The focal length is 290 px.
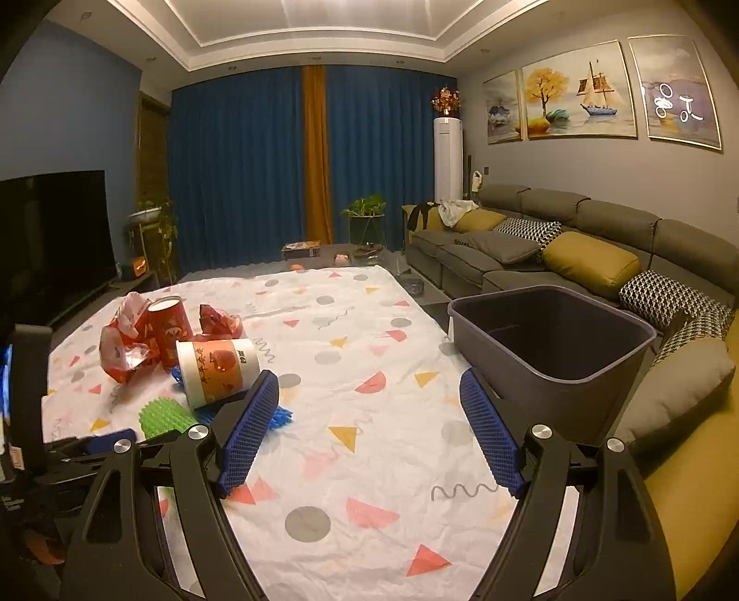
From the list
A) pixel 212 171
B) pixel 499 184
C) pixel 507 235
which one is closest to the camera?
pixel 507 235

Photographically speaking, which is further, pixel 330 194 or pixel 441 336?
pixel 330 194

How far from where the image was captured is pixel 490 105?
2387mm

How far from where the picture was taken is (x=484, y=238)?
1.862 m

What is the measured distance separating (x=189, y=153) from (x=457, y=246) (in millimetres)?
3135

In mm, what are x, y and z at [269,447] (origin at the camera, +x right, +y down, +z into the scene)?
(-86, 127, 218)

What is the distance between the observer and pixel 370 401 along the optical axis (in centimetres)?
27.9

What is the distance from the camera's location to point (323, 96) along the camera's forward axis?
268.6 centimetres

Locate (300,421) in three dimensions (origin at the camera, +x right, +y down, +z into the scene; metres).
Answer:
(-0.064, 0.113, 0.251)

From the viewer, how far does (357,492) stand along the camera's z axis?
0.591ft

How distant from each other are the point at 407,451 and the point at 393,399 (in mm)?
69

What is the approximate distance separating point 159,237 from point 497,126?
135.36 inches

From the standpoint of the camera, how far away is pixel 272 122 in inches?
105.75

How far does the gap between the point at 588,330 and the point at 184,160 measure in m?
3.788

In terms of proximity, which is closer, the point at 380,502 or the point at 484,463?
the point at 380,502

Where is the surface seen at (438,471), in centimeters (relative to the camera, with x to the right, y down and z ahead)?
(5.6, 13.4, 19.5)

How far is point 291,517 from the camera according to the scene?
15.7 cm

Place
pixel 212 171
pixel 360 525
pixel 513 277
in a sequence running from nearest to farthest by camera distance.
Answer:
pixel 360 525 → pixel 513 277 → pixel 212 171

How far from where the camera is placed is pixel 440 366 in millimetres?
328

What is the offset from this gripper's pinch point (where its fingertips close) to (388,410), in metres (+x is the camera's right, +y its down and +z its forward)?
(0.019, 0.068, 0.135)

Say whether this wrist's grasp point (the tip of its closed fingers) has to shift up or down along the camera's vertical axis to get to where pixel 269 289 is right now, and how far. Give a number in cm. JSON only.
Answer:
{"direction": "up", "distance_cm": 6.4}

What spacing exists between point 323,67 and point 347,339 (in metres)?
3.606

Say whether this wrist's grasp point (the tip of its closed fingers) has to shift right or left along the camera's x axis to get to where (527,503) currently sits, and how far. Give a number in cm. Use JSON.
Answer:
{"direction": "right", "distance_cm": 3.6}

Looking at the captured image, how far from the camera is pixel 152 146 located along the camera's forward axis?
208.4cm

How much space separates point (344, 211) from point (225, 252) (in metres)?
2.261

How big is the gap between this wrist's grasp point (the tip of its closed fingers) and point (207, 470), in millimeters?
84
